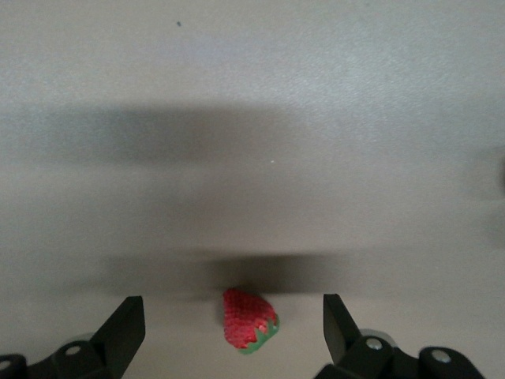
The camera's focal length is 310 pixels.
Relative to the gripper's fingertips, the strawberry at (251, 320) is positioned 0.9 cm right, 1.7 cm down and 1.1 cm forward.
